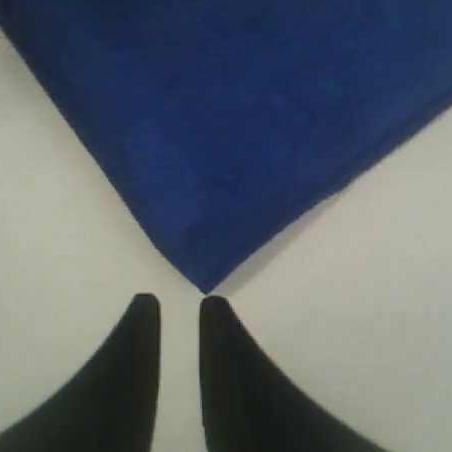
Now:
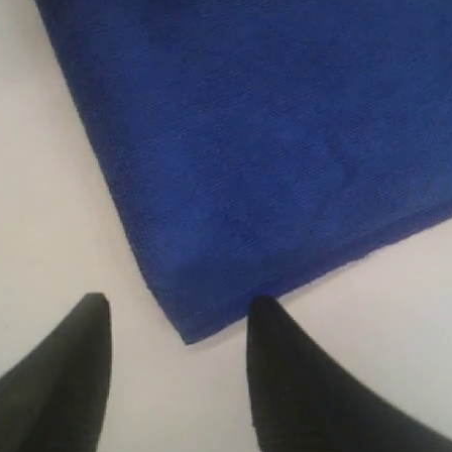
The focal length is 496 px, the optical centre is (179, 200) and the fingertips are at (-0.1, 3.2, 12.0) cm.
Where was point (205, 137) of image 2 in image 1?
[178, 117]
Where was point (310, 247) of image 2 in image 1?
[292, 188]
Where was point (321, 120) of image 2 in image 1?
[277, 77]
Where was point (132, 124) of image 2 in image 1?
[115, 120]
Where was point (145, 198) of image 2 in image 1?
[140, 179]
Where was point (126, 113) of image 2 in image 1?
[108, 112]
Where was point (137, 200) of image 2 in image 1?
[134, 182]
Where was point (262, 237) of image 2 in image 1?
[249, 188]
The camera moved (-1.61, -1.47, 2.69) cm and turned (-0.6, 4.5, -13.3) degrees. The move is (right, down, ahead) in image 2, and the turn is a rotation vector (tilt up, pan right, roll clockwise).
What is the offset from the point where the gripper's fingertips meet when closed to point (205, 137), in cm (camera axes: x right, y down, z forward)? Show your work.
Match in image 1: (178, 117)
Lens distortion: small
With the camera's turn undone = (178, 117) rotated by (0.6, -4.5, 13.3) degrees = (159, 109)
Shift in x = 159 - 205 = -46 px
Pixels from centre = 159 - 179 = -20 px
Depth = (focal length * move right - pixels from centre * move ahead) / shift = (496 * (-1.61) - (-20) * 2.69) / (-46) = (-798.56 - (-53.8)) / (-46) = -744.76 / (-46) = 16.2 cm
Right of the camera = (x - centre x) * depth / focal length = (205 - 179) * 16.2 / 496 = 0.8 cm
Down from the camera = (y - centre y) * depth / focal length = (137 - 200) * 16.2 / 496 = -2.1 cm
Offset = (right, down, depth) - fingertips = (0.8, -2.1, 16.2) - (-0.1, 3.2, 12.0) = (0.9, -5.3, 4.2) cm
Between the fingers? no
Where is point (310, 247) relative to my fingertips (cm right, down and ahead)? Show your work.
Match in image 1: (292, 188)
Lens distortion: small
With the camera's turn undone = (292, 188) rotated by (0.6, -4.5, 13.3) degrees = (252, 205)
Shift in x = 252 - 310 = -58 px
Pixels from centre = 252 - 179 = 73 px
Depth = (focal length * move right - pixels from centre * move ahead) / shift = (496 * (-1.61) - 73 * 2.69) / (-58) = (-798.56 - 196.37) / (-58) = -994.93 / (-58) = 17.2 cm
Right of the camera = (x - centre x) * depth / focal length = (310 - 179) * 17.2 / 496 = 4.5 cm
Down from the camera = (y - centre y) * depth / focal length = (247 - 200) * 17.2 / 496 = 1.6 cm
Offset = (right, down, depth) - fingertips = (4.5, 1.6, 17.2) - (-0.1, 3.2, 12.0) = (4.6, -1.6, 5.2) cm
Between the fingers? no
